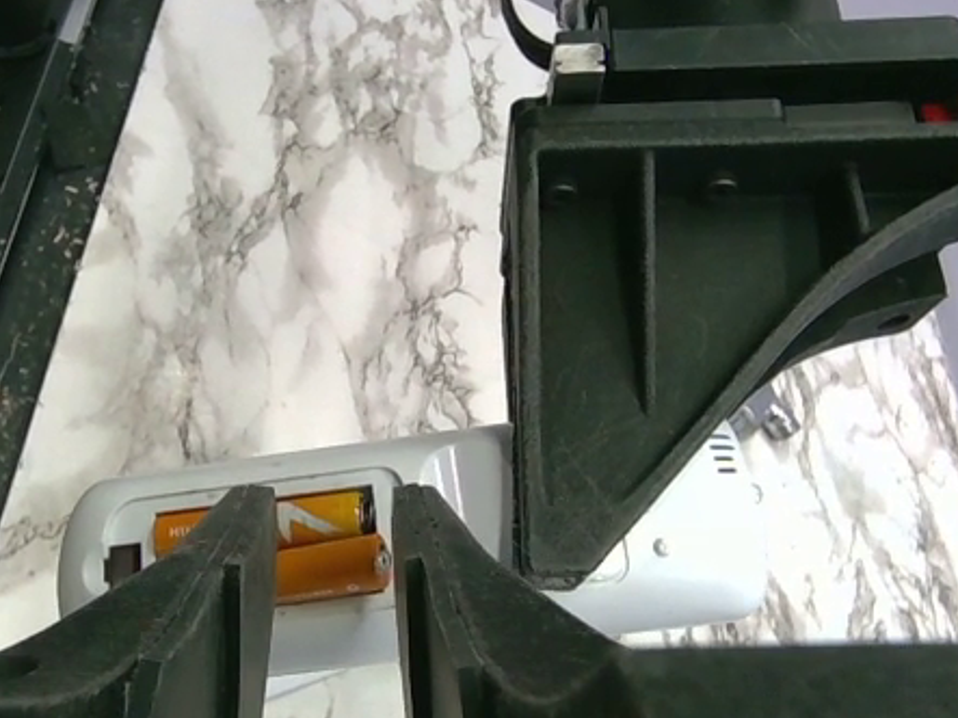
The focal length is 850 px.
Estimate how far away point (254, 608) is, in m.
0.118
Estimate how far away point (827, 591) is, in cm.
55.4
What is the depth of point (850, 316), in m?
0.188
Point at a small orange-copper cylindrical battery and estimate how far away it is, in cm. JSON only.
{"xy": [336, 567], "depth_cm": 16.0}
